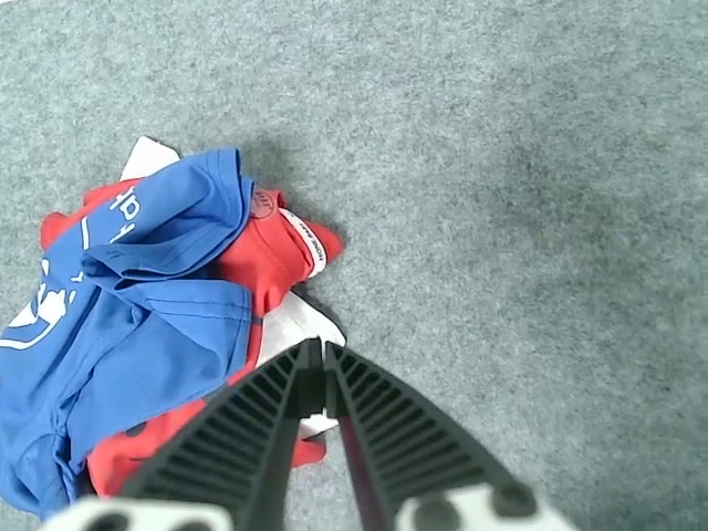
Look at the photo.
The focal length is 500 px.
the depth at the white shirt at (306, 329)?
about 29.8 centimetres
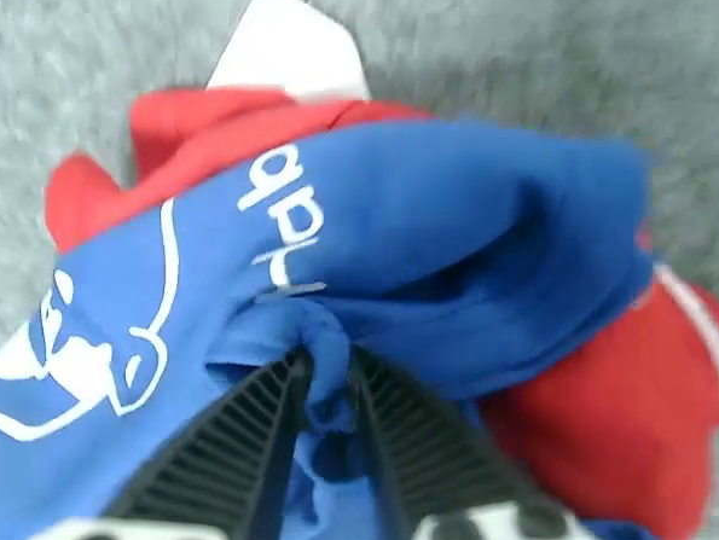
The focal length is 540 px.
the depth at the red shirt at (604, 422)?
about 12.2 centimetres
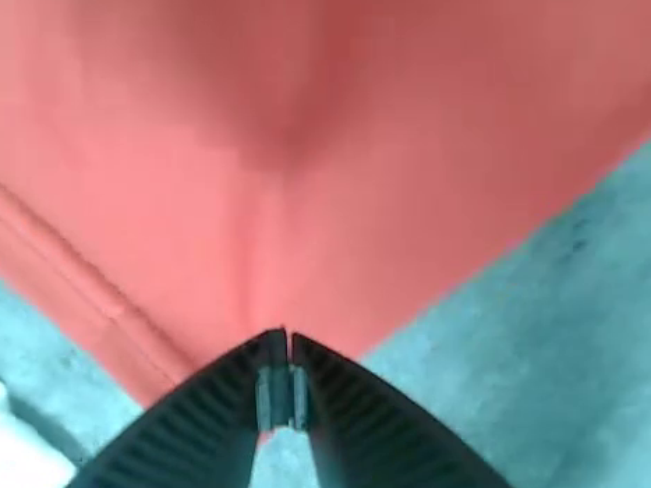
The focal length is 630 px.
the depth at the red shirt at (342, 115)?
about 16.2 centimetres
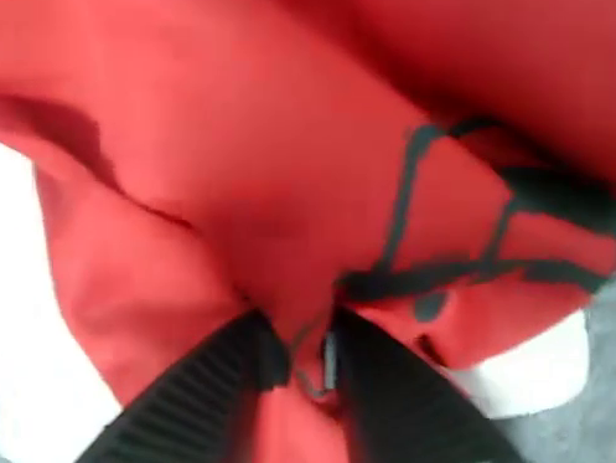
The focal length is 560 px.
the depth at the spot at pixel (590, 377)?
about 17.5 centimetres
